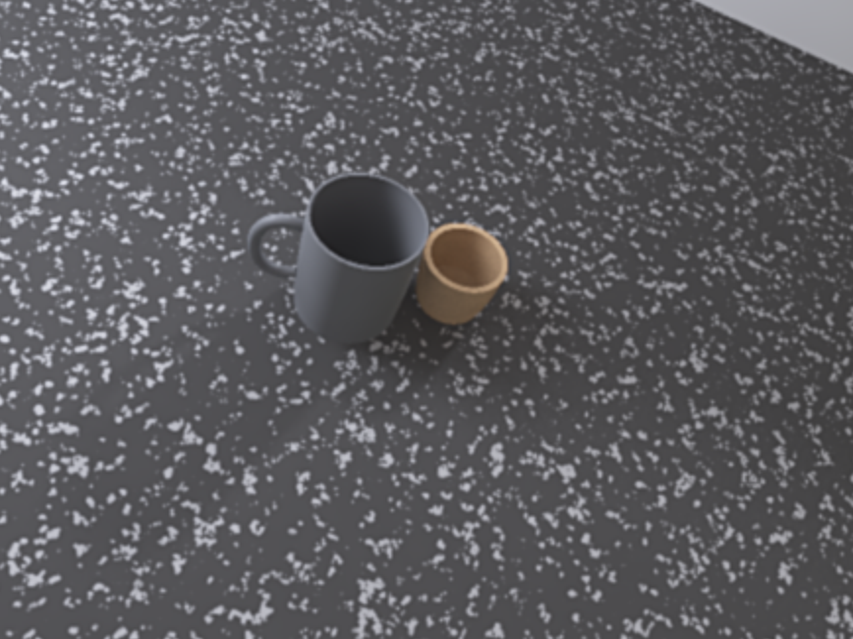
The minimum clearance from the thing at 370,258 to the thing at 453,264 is 11 mm.
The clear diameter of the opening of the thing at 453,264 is 60 mm.
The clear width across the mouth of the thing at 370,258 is 86 mm.
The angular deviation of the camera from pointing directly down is 36 deg.
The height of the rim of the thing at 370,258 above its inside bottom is 101 mm.
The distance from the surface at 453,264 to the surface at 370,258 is 72 mm.
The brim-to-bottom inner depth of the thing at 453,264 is 47 mm.
